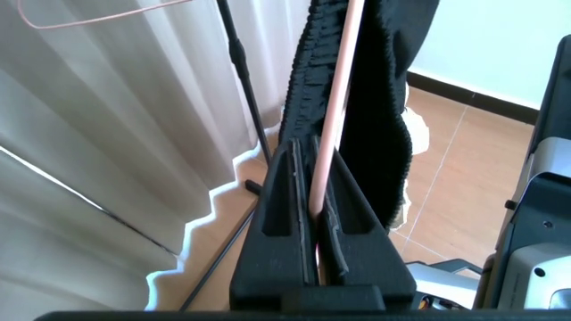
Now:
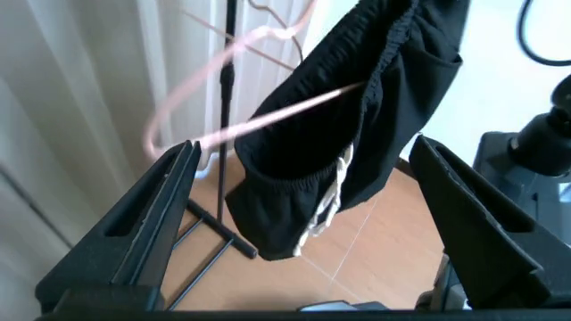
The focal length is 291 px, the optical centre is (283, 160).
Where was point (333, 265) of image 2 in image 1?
[407, 224]
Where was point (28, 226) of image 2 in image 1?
[115, 231]
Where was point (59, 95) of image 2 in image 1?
[100, 115]
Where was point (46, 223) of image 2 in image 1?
[128, 226]
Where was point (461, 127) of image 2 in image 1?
[550, 33]
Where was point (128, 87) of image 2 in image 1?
[159, 91]
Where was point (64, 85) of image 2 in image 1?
[101, 105]
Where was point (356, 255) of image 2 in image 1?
[432, 210]
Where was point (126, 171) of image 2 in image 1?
[183, 168]
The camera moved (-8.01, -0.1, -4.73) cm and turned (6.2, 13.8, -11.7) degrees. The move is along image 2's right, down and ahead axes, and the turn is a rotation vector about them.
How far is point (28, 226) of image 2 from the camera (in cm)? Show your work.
In image 1: (115, 231)
Lens distortion: small
With the camera's turn undone = (115, 231) rotated by (-6.2, -13.8, 11.7) degrees = (-22, 231)
Disparity in x = -22 - 28 = -50 px
Pixels from centre = -22 - 283 = -305 px
Depth = (focal length * move right - pixels from centre * move ahead) / disparity = (291 * (-8.01) - (-305) * (-4.73)) / (-50) = (-2330.91 - 1442.65) / (-50) = -3773.56 / (-50) = 75.5 cm
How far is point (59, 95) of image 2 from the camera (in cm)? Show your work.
In image 1: (100, 115)
Lens distortion: small
With the camera's turn undone = (100, 115) rotated by (-6.2, -13.8, 11.7) degrees = (2, 90)
Disparity in x = 2 - 59 = -57 px
Pixels from centre = 2 - 283 = -281 px
Depth = (focal length * move right - pixels from centre * move ahead) / disparity = (291 * (-8.01) - (-281) * (-4.73)) / (-57) = (-2330.91 - 1329.13) / (-57) = -3660.04 / (-57) = 64.2 cm
